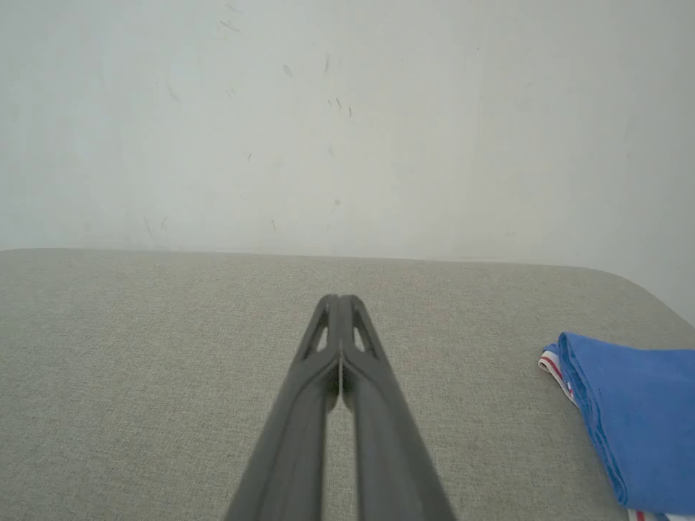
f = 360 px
In terms of distance to the camera, which is greater: the spot at pixel (168, 185) or the spot at pixel (528, 49)? the spot at pixel (168, 185)
Estimate the distance that separates the spot at pixel (470, 323) and the spot at pixel (528, 49). 0.408 m
What is the distance between the spot at pixel (530, 188) and the spot at pixel (239, 233), measured point to point? 0.533 m
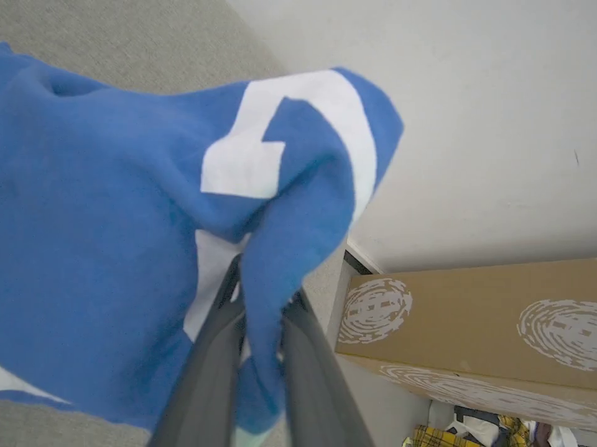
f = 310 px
In terms of distance to the camera, which is greater: the spot at pixel (425, 286) or the spot at pixel (467, 372)? the spot at pixel (425, 286)
Estimate the distance that separates the spot at pixel (474, 59) and the spot at pixel (425, 286). 0.509 m
What is the distance between the spot at pixel (420, 269) and the spot at pixel (113, 27), measured point to point? 0.888 m
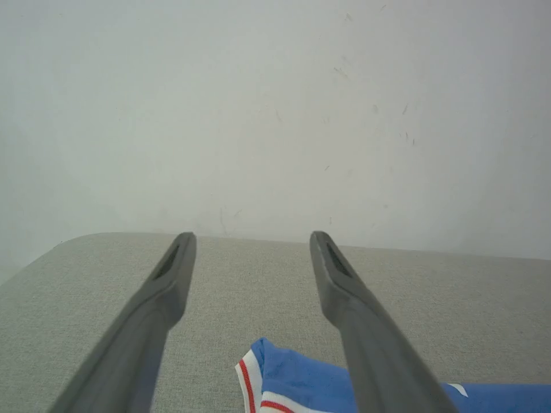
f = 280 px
In terms of distance to the camera, which is greater: the spot at pixel (41, 244) or the spot at pixel (360, 132)? the spot at pixel (41, 244)
Estimate the distance that separates the spot at pixel (360, 132) and the spot at pixel (49, 154). 0.715 m
What is the distance between the spot at pixel (51, 84) and the spot at pixel (116, 50), measured point to point? 0.166 m
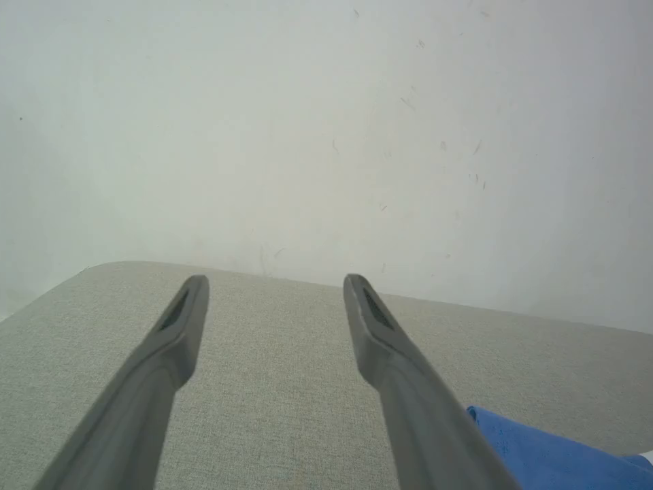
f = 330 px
In terms of distance to the camera, which is greater: the spot at pixel (614, 444) or the spot at pixel (122, 419)? the spot at pixel (614, 444)
Estimate the distance that separates the spot at pixel (92, 209) and the spot at pixel (446, 471). 0.839 m
What is the distance between the spot at pixel (430, 295) and the spot at pixel (380, 465), measured point to point? 0.538 m
